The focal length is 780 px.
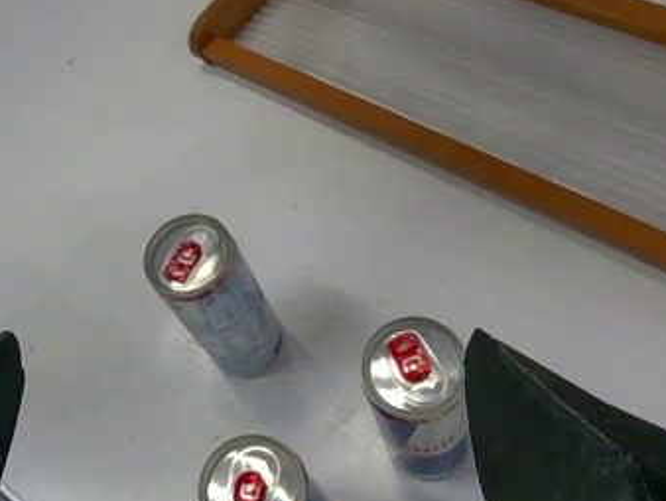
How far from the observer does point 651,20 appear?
42.0 cm

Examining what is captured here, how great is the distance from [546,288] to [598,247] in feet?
0.149

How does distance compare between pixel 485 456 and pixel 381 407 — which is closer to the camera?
pixel 485 456

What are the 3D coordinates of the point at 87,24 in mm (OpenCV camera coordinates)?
(-231, -213, 714)

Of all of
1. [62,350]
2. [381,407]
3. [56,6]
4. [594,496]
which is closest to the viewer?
[594,496]

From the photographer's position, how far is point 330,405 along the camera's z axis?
1.661ft

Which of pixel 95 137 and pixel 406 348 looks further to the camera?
pixel 95 137

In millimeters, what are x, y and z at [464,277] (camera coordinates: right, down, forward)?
(88, 18, 535)

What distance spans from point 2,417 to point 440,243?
0.436 meters

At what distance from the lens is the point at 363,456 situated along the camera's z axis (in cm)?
48.8

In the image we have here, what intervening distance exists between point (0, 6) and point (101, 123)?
0.693 ft

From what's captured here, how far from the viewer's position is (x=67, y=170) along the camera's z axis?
0.634 meters

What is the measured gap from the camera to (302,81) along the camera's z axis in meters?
0.611

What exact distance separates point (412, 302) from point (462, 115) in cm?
15.7

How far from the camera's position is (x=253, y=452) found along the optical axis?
1.192ft

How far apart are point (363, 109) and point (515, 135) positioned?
11.3cm

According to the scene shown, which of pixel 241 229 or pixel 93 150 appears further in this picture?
pixel 93 150

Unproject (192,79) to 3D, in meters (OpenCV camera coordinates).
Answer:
(-0.121, -0.146, 0.659)

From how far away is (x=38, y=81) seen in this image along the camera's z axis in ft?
2.261

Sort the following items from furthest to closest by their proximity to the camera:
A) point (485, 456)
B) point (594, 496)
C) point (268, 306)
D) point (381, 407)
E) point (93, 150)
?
point (93, 150), point (268, 306), point (381, 407), point (485, 456), point (594, 496)

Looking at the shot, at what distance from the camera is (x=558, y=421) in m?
0.102

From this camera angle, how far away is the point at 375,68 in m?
0.631

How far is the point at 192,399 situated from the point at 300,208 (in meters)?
0.162
